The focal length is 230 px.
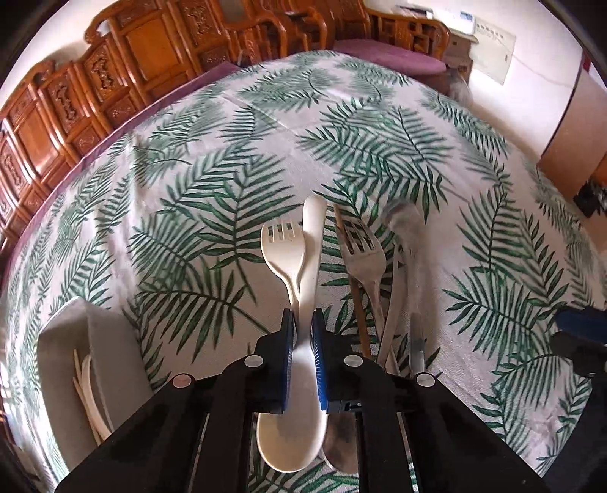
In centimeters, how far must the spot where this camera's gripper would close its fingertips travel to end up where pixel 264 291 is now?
4.0

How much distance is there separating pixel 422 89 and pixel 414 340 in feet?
1.31

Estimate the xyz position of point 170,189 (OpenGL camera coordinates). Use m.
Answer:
(-0.145, 0.076, -0.219)

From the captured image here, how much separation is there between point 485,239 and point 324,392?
0.18 m

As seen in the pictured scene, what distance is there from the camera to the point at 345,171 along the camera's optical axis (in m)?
0.20

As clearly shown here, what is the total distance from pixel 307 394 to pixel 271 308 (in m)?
0.07

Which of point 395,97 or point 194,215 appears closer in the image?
point 194,215

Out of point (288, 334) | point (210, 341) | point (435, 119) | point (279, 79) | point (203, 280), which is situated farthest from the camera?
point (279, 79)

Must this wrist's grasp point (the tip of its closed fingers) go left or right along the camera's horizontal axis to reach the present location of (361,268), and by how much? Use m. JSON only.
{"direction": "right", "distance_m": 0.036}

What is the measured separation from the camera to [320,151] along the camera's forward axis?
0.22 m

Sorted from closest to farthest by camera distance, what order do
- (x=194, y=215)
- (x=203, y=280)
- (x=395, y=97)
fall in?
(x=203, y=280) < (x=194, y=215) < (x=395, y=97)

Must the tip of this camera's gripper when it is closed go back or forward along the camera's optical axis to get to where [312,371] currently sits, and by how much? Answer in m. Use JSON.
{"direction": "back", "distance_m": 0.019}

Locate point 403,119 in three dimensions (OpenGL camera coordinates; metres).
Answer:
(0.126, 0.175, -0.237)

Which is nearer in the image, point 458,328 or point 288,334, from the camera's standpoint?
point 288,334

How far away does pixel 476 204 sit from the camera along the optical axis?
0.17 meters

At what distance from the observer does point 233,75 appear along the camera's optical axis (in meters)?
0.36

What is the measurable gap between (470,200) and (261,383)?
226 mm

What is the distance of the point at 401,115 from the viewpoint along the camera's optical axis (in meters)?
0.24

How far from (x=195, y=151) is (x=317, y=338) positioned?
0.26 metres

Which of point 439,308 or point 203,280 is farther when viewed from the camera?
point 203,280

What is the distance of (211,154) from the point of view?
0.23 meters

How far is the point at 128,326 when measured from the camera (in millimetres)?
146

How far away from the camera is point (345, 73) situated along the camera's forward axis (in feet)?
1.05

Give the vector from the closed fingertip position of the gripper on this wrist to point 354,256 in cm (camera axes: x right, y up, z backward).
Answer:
(3.2, 3.6, -1.4)

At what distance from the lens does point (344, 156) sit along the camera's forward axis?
0.21m

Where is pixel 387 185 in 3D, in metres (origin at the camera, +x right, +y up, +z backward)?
(0.074, 0.064, -0.189)

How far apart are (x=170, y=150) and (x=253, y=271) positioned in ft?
0.77
